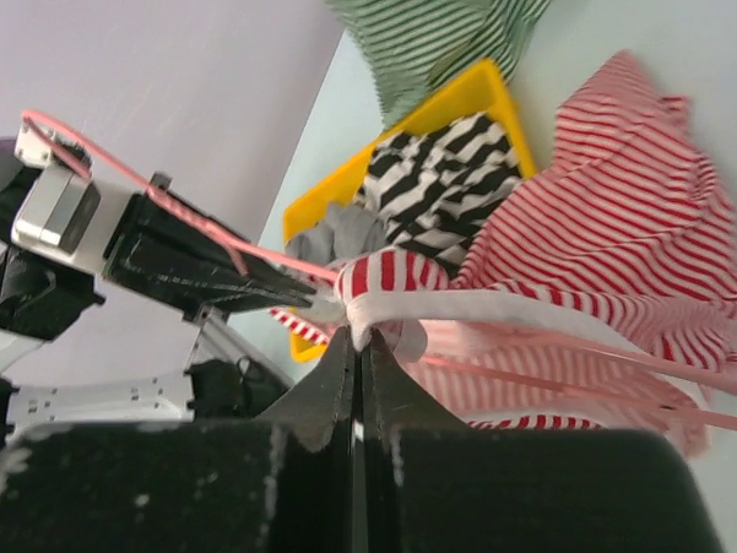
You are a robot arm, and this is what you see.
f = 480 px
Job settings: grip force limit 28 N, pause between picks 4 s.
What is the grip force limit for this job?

28 N

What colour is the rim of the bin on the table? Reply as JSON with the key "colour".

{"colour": "yellow"}

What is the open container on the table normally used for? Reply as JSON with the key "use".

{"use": "holding or storing items"}

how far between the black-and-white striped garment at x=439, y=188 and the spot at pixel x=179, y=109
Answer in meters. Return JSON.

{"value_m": 0.484}

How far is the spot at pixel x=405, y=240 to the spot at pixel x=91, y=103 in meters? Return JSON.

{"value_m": 0.530}

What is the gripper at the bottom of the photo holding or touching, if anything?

Striped fabric with a pale band

